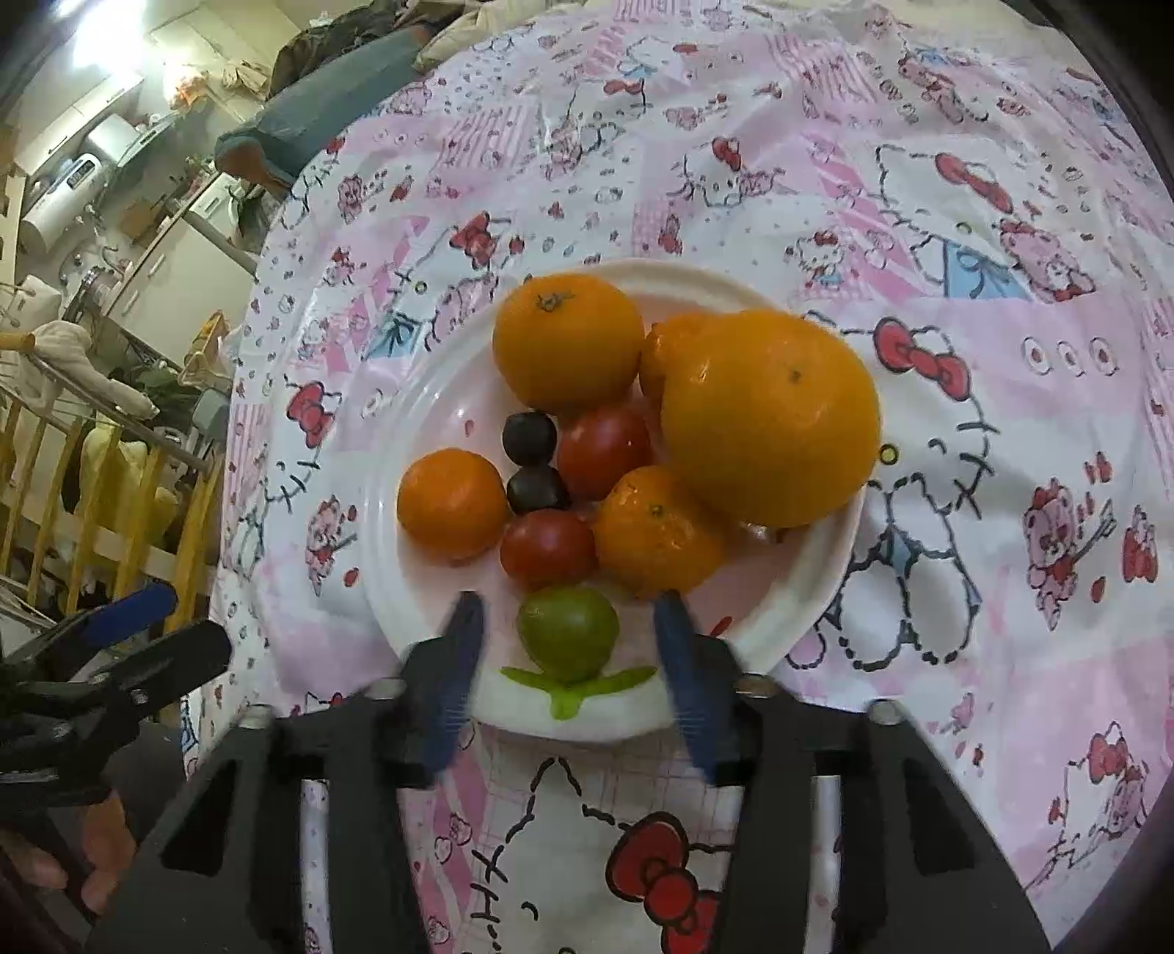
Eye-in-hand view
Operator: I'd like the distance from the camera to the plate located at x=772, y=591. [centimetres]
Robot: 12.3
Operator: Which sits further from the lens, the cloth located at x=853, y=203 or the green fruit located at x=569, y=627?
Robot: cloth
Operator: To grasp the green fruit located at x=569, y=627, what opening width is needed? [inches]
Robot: 1.2
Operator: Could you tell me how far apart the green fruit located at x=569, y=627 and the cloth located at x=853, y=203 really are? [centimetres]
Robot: 24.4
